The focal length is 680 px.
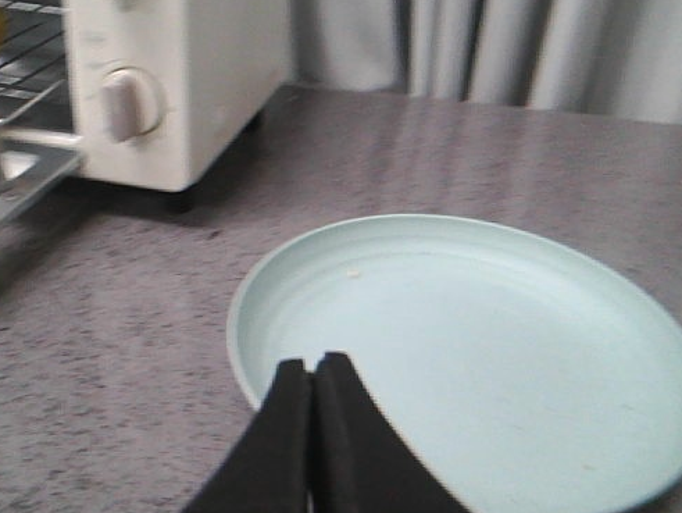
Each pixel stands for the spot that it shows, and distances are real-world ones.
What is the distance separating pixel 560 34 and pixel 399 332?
1.314 ft

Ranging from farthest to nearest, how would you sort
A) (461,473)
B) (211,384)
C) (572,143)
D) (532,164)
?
(572,143)
(532,164)
(211,384)
(461,473)

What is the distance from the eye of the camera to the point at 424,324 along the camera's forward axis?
1.119 ft

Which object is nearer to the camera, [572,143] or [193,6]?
[193,6]

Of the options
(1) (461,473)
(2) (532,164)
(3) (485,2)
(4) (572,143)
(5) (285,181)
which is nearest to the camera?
(1) (461,473)

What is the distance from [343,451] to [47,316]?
0.935 ft

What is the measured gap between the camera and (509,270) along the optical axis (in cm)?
37.7

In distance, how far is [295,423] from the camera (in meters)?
0.090

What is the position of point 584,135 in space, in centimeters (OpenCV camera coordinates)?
(20.9, -10.4, 59.0)

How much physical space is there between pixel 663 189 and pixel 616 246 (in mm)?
109

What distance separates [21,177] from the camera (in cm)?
36.4

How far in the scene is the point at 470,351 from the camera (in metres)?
0.326

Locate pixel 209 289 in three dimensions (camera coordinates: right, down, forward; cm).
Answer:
(-7.0, 1.8, 35.9)

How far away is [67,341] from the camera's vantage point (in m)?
0.316

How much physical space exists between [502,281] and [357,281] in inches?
3.11

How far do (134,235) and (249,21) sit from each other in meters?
0.159

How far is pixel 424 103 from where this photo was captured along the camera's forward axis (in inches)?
24.90

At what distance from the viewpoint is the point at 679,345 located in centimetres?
31.0

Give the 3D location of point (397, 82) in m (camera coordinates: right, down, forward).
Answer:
(0.057, -0.174, 0.676)

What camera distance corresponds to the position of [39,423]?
274mm

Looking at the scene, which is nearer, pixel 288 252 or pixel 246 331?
pixel 246 331

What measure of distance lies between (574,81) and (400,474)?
620mm
